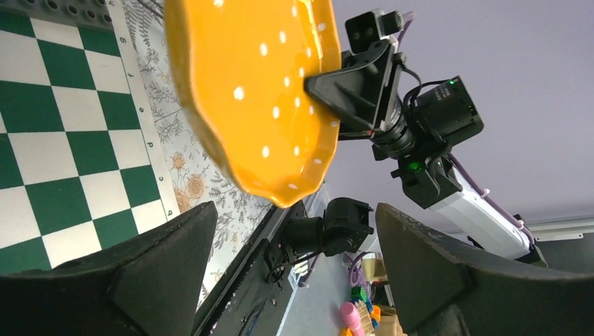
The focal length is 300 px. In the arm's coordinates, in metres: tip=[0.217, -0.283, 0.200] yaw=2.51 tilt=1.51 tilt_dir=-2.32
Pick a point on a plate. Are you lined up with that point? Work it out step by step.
Plate: at (252, 90)
Going straight down, the gripper lands at: (60, 254)
Offset right in the image ≈ -0.015 m, after correcting for the viewing angle (in raw pixels, the point is right of the landing spot)
Offset up in the image ≈ 0.080 m
Image right, in the arm's axes = (cos(yaw), sin(yaw)) = (cos(2.51), sin(2.51)) = (-0.807, 0.590)
Image up, in the arm's axes = (-sin(yaw), cos(yaw)) = (-0.590, -0.807)
Move = offset right * image right + offset up * image up = -0.015 * (-0.807, 0.590) + 0.080 * (-0.590, -0.807) = (-0.035, -0.073) m
Target = tip + move = (0.217, -0.283) + (-0.035, -0.073) = (0.182, -0.356) m
Distance to move = sqrt((-0.035)^2 + (-0.073)^2) = 0.081 m
Lined up (within 0.02 m)? 0.081 >= 0.02, so no
